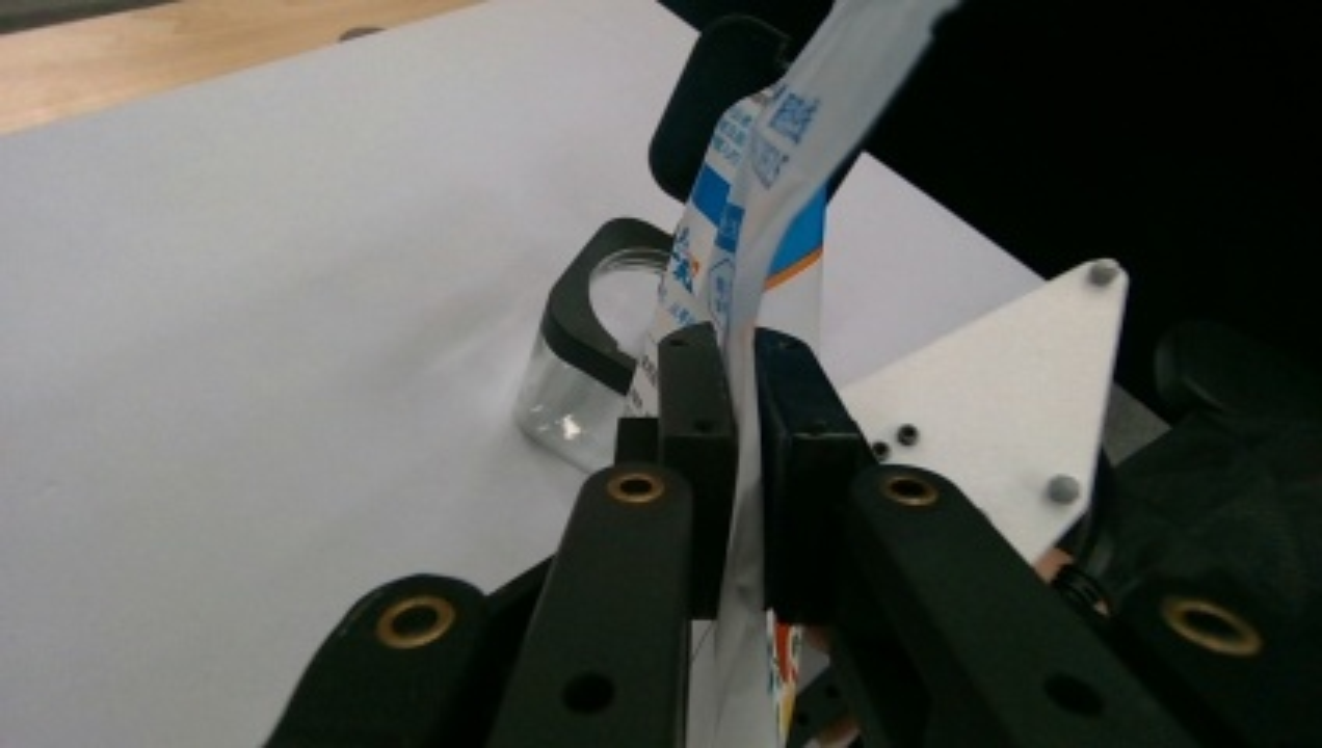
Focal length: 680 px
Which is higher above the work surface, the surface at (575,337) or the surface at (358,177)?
surface at (575,337)
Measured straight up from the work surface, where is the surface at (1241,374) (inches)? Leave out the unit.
3.1
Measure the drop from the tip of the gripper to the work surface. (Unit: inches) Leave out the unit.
7.0
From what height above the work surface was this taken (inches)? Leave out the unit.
10.3
